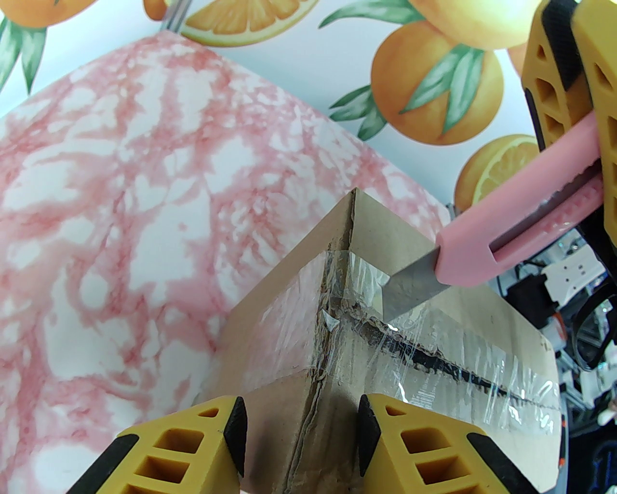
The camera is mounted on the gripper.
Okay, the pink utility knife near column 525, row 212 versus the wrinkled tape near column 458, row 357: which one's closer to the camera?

the pink utility knife

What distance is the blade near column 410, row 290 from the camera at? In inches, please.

~3.5 in

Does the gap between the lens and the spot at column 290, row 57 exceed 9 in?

yes

